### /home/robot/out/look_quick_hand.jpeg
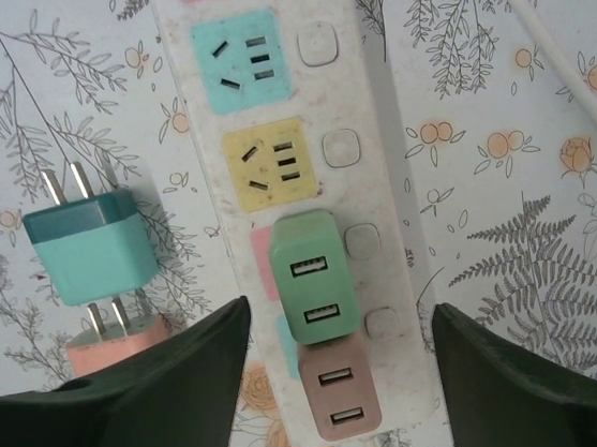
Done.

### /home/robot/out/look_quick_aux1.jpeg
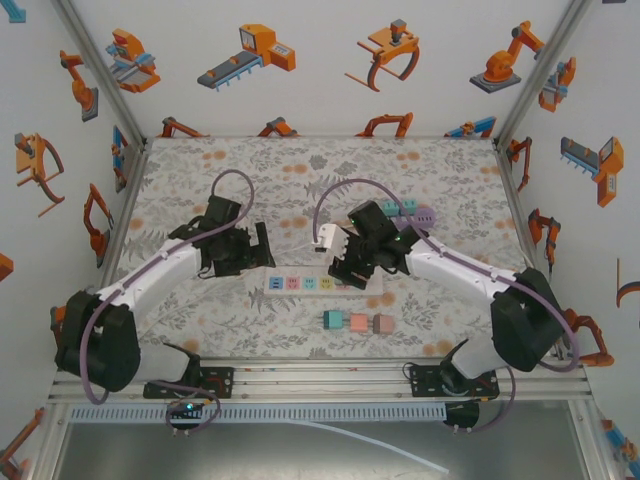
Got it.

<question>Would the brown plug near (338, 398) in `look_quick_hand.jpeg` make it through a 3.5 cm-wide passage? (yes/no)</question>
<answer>Yes</answer>
